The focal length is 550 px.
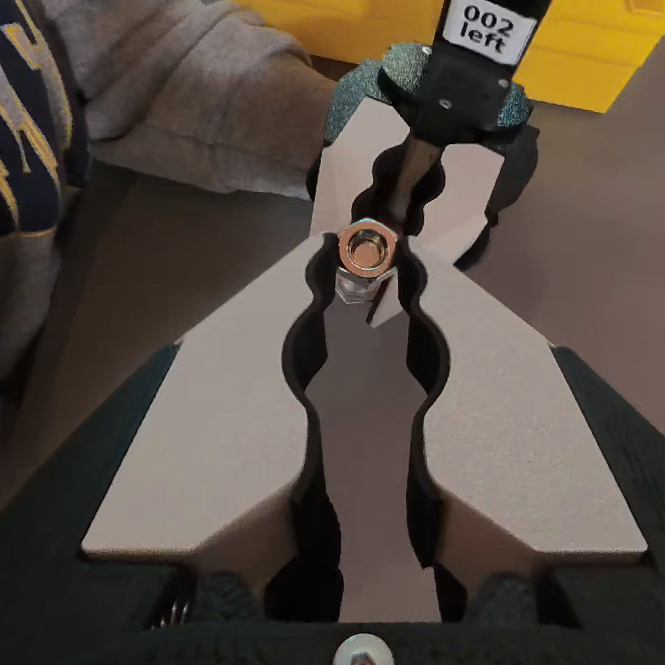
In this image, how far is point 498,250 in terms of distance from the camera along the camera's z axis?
34.6 cm

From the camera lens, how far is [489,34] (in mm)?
240

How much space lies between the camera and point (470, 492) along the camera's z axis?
0.234 feet

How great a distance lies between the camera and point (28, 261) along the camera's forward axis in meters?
0.333

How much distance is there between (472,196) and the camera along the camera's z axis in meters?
0.205

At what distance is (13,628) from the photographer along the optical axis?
0.062m

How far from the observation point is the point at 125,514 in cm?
7.2
